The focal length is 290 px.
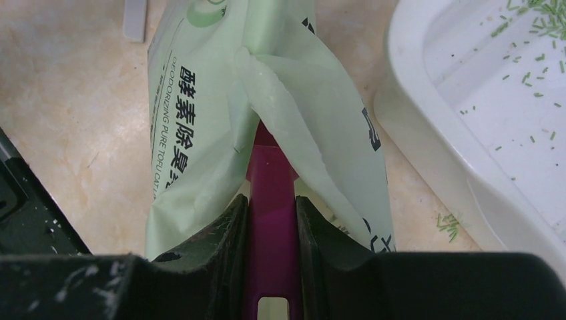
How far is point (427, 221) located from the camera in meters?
0.300

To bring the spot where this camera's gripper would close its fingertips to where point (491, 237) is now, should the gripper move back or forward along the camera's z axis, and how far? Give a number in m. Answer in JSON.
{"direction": "forward", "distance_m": 0.081}

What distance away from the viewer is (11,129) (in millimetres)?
305

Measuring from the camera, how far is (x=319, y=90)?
0.131 metres

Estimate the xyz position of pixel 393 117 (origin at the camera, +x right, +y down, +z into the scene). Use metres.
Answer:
(0.095, -0.038, 0.247)

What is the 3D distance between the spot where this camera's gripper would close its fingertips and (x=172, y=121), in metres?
0.070

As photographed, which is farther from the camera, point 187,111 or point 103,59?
point 103,59

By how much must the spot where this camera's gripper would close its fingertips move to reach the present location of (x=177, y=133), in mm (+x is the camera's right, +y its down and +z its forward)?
(-52, -35, 2)

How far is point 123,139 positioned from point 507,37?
1.370 ft

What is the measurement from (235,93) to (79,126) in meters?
0.265

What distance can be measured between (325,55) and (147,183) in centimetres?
24.2

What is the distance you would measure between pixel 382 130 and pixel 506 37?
6.40 inches

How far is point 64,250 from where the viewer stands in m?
0.301

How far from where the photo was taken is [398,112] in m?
0.230

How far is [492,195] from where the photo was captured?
15.8cm

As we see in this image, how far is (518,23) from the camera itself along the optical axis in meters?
0.299

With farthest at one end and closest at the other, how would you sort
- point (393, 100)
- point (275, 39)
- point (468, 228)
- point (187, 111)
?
point (468, 228) → point (393, 100) → point (187, 111) → point (275, 39)

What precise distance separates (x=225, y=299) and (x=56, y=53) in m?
0.361

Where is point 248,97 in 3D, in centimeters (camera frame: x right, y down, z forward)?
(-1.4, -2.6, 11.7)

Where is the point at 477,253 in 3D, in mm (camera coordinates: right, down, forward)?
(24, 11, 35)

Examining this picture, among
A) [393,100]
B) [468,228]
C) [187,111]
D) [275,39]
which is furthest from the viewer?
[468,228]

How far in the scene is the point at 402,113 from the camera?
8.81 inches

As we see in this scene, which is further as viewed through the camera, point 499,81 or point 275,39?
point 499,81

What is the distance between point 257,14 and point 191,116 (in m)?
0.059

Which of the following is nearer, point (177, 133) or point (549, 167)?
point (177, 133)

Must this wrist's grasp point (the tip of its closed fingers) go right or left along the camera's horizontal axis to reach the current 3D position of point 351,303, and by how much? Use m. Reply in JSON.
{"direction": "right", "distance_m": 0.016}

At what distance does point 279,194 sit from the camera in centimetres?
13.2
